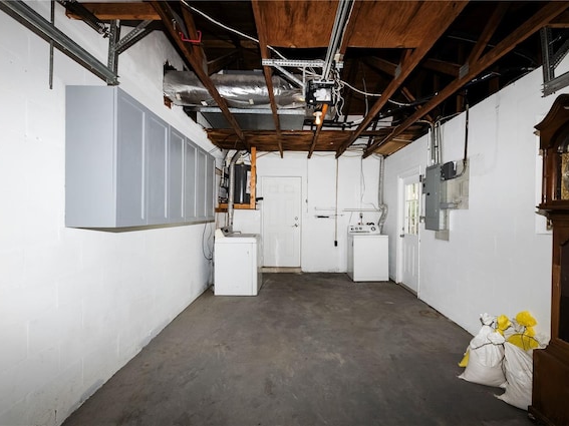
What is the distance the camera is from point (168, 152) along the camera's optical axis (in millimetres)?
2307

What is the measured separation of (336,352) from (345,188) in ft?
11.6

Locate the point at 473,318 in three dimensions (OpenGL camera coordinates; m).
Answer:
(1.93, -1.07, -2.62)

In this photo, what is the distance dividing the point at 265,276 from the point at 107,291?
10.9 feet

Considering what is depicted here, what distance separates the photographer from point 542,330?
74.9 inches

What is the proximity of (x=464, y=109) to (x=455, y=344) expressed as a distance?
2440 mm

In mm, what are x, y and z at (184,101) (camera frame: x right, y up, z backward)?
(-1034, 1157, -2755)

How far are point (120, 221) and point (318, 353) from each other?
1.92 metres

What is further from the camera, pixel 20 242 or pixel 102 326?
pixel 102 326

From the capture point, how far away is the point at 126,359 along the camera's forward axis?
2202 millimetres

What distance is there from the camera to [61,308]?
5.13 ft

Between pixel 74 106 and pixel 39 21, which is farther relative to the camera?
pixel 74 106

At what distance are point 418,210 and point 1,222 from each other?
13.9 ft

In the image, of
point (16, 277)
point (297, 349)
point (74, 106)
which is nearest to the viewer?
point (16, 277)

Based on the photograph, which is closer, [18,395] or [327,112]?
[18,395]

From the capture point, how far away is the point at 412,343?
250 cm

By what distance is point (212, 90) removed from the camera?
2.37 m

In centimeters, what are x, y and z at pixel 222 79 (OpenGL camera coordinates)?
(-58, 126, -250)

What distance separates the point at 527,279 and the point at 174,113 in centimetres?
366

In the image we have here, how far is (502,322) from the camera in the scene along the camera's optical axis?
6.39 feet

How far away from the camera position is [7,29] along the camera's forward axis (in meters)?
1.26

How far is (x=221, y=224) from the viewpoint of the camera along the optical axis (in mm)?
5028

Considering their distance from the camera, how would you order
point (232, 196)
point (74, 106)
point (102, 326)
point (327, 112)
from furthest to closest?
point (232, 196) → point (327, 112) → point (102, 326) → point (74, 106)
